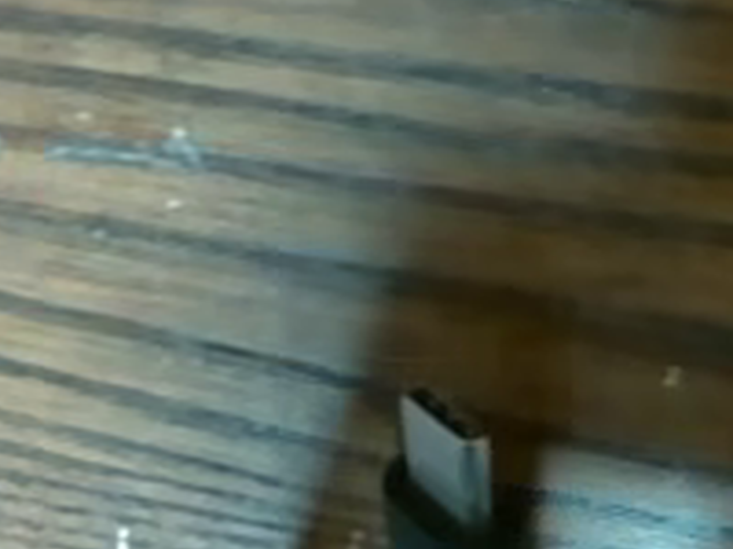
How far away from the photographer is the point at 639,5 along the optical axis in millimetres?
70

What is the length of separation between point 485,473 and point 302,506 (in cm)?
1.7

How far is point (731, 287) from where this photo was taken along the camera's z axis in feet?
0.250

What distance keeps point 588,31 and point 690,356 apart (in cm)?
2.3

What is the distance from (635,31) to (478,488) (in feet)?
0.112

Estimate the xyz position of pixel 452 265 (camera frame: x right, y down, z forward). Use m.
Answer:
(0.006, -0.001, 0.081)

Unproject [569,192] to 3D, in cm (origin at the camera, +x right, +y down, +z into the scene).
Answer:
(1.3, -0.5, 7.7)

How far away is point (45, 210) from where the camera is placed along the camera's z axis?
0.089m

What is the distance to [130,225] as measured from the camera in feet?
0.286

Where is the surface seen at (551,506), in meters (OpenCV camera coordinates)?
(0.014, 0.017, 0.087)

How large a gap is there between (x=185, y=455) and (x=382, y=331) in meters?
0.021

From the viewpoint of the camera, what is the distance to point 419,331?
8.4 centimetres

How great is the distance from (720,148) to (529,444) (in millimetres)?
26

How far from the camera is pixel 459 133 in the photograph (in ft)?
0.253

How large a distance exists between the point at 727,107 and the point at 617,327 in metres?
0.017

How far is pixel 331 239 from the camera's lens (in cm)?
8.3

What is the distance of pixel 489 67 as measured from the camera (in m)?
0.075

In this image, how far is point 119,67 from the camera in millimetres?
82
